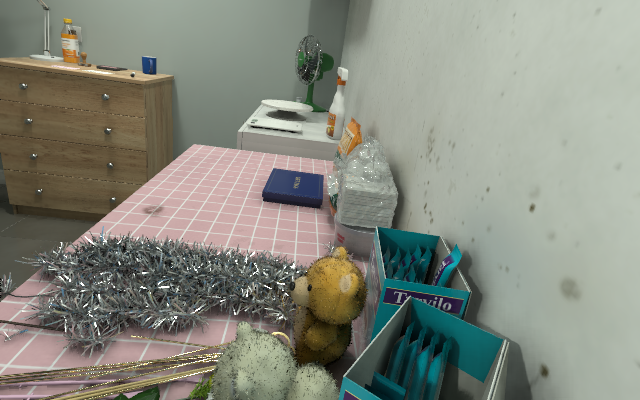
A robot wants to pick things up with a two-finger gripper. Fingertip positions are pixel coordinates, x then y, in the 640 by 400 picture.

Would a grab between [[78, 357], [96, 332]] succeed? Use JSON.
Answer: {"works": true}

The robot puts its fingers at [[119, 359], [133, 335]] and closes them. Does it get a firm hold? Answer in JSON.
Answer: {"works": false, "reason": "misses"}

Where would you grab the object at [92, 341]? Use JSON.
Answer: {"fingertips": [[79, 360], [99, 330]]}

